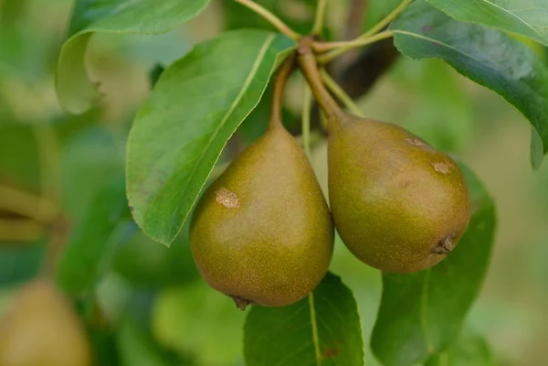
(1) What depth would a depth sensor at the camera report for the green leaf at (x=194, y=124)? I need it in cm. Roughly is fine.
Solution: 42
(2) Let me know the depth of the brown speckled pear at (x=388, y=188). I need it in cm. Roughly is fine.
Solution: 39
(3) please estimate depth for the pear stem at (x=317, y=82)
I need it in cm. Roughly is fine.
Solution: 44
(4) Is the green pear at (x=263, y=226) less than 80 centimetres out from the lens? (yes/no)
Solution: Yes
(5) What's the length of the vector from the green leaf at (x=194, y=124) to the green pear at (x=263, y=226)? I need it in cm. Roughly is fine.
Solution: 6
